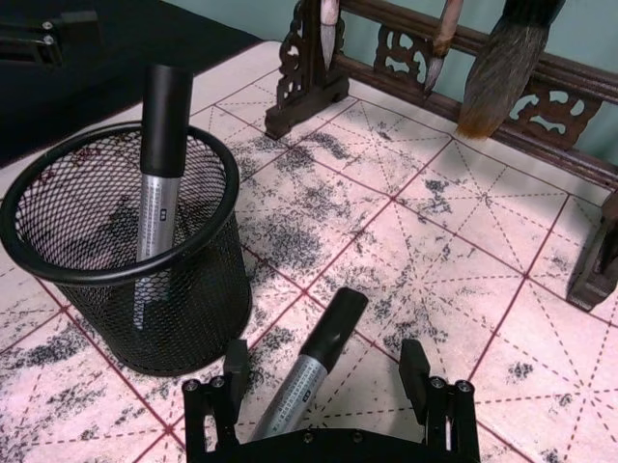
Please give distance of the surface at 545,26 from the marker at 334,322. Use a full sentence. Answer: The real-world distance between the surface at 545,26 and the marker at 334,322 is approximately 17.8 cm.
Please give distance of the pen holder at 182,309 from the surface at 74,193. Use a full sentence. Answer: The real-world distance between the pen holder at 182,309 and the surface at 74,193 is approximately 8.4 cm.
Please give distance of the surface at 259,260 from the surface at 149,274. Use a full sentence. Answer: The real-world distance between the surface at 259,260 and the surface at 149,274 is approximately 11.9 cm.
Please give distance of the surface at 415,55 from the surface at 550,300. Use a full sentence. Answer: The real-world distance between the surface at 415,55 and the surface at 550,300 is approximately 18.1 cm.
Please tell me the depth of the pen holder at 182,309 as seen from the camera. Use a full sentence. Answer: The z-distance from the camera to the pen holder at 182,309 is 15.7 cm.
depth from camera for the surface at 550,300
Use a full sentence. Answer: Measured from the camera, the surface at 550,300 is 22.7 cm away.
